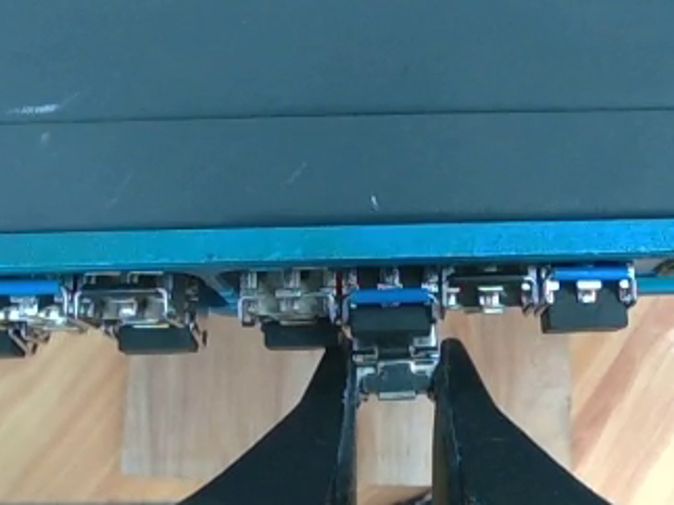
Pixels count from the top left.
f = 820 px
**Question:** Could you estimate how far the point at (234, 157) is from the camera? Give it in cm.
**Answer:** 11.3 centimetres.

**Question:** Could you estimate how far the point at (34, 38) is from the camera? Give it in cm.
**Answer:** 11.9 centimetres.

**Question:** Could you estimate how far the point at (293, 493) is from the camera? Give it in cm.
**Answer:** 8.2 centimetres.

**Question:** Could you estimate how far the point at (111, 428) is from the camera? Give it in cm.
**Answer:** 42.4 centimetres.

